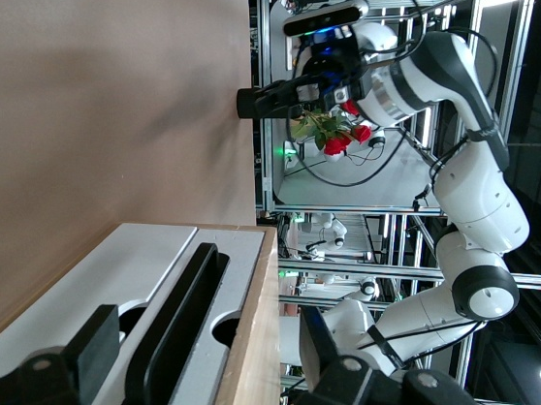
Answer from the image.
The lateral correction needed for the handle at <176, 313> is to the left.
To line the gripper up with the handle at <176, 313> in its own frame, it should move 30 millimetres left and 43 millimetres down.
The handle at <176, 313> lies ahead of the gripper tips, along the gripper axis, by 98 millimetres.
